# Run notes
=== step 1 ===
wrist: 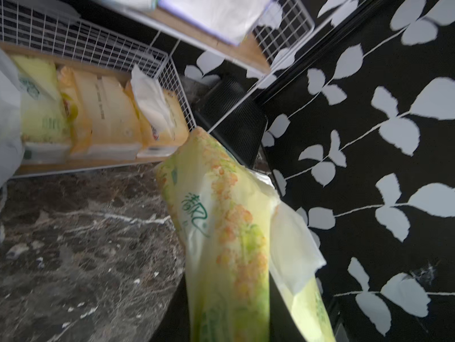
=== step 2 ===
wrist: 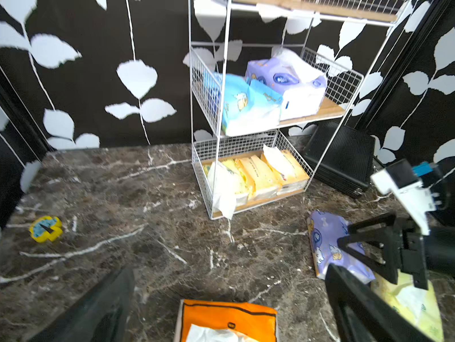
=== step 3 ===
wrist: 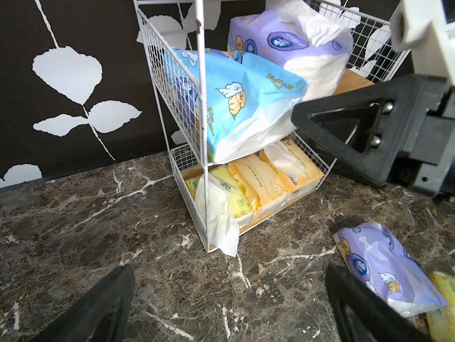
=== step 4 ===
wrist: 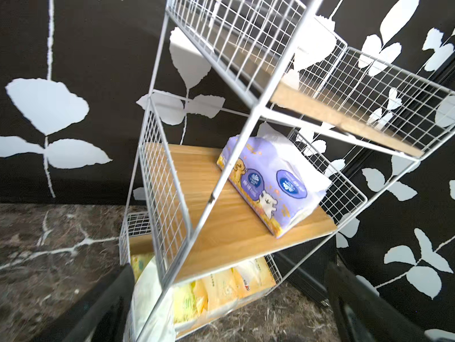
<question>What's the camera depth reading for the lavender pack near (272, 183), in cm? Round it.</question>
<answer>23 cm.</answer>
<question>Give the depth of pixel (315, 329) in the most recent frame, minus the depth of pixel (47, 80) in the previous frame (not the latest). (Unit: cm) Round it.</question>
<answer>11 cm.</answer>
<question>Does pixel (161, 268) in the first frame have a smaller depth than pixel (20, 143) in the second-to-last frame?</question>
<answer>Yes.</answer>
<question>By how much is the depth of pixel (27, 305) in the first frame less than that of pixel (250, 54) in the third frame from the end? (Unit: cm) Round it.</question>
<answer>35 cm.</answer>
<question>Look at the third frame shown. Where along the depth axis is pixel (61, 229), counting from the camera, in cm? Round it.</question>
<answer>38 cm.</answer>
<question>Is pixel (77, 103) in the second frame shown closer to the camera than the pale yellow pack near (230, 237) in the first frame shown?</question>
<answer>No.</answer>
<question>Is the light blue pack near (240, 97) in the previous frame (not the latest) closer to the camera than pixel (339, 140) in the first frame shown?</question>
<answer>Yes.</answer>
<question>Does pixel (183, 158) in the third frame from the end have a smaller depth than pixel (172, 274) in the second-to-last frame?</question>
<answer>No.</answer>
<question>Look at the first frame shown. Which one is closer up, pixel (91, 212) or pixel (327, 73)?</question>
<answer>Pixel (91, 212).</answer>
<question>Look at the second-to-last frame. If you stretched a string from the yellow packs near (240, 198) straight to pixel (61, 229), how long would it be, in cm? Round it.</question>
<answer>35 cm.</answer>
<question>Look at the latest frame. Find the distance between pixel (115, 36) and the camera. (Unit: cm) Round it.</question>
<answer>29 cm.</answer>
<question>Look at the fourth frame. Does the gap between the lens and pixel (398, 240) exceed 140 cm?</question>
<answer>No.</answer>
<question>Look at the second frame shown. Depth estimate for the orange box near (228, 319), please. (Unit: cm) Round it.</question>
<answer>28 cm.</answer>
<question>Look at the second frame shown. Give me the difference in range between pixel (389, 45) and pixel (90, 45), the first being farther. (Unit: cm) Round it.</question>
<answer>17 cm.</answer>
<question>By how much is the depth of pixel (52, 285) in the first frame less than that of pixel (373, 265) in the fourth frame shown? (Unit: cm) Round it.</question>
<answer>44 cm.</answer>
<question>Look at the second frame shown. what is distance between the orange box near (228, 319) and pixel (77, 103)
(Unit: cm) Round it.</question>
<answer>62 cm.</answer>
